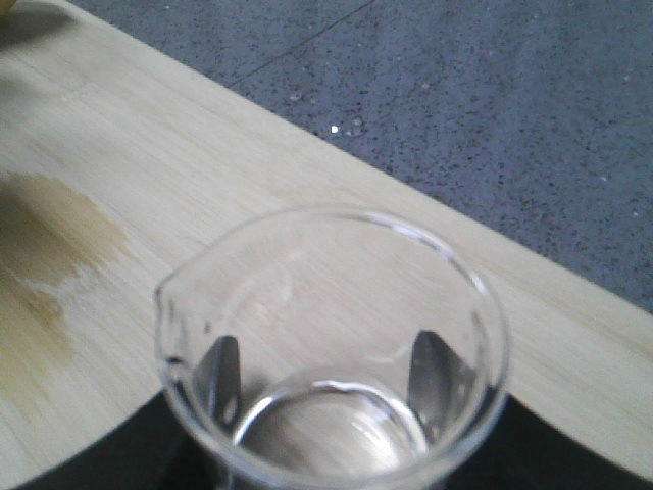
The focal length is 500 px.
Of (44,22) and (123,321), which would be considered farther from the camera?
(44,22)

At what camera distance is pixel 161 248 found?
16.1 cm

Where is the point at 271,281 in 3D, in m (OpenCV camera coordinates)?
(-0.016, 0.013, 0.133)

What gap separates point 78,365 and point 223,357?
58 millimetres

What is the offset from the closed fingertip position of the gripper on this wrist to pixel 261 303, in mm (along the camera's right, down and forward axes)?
(-18, -14, 9)

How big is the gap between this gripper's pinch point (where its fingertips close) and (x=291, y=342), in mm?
12

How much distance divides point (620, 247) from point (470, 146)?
0.248 feet

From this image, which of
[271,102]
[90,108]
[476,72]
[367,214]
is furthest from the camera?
[476,72]

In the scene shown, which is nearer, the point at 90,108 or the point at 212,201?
the point at 212,201

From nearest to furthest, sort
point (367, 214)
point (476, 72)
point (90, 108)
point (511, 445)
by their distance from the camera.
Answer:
point (511, 445) < point (367, 214) < point (90, 108) < point (476, 72)

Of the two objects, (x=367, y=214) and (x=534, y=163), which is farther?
(x=534, y=163)

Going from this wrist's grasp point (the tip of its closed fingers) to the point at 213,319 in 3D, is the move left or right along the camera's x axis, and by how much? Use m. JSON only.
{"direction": "left", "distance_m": 0.030}

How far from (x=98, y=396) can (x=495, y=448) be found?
3.94 inches

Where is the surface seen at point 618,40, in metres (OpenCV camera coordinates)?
(0.174, -0.117, 0.305)

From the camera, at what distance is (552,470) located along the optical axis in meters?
0.065

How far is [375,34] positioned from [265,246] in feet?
0.655

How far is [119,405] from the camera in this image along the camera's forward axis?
12.6cm

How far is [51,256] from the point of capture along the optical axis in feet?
0.518

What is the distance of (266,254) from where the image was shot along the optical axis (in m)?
0.149

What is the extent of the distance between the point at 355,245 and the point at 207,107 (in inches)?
4.09

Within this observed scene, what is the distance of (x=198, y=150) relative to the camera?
7.70 inches

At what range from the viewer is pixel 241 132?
0.671 ft

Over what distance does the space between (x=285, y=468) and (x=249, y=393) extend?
0.060 feet

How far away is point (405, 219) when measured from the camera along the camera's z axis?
0.170 meters

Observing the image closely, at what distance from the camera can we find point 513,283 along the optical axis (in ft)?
0.508

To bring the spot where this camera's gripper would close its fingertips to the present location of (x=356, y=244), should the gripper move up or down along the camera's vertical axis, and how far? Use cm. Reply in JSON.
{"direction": "up", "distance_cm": 2.9}

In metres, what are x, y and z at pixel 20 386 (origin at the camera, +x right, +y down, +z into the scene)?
(-0.079, 0.039, 0.129)
